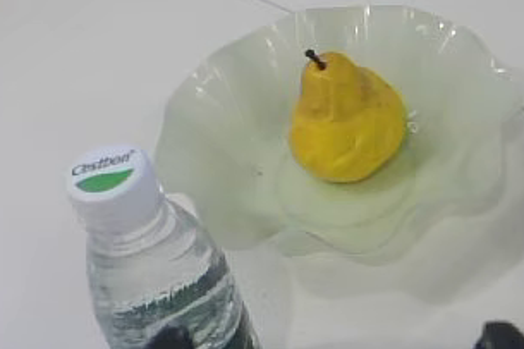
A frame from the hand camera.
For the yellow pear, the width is 2.8 inches.
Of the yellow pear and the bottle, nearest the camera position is the bottle.
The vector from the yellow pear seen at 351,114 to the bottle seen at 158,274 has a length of 7.6 inches.
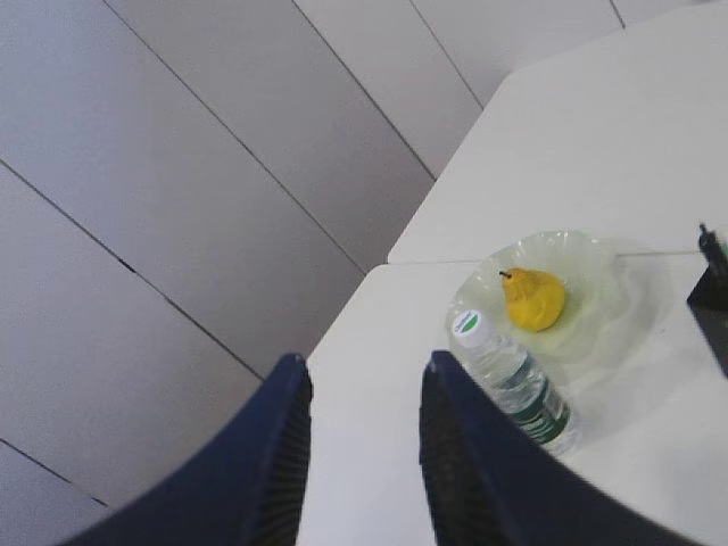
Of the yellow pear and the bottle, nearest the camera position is the bottle.
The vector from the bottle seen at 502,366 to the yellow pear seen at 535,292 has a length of 7.1 inches.
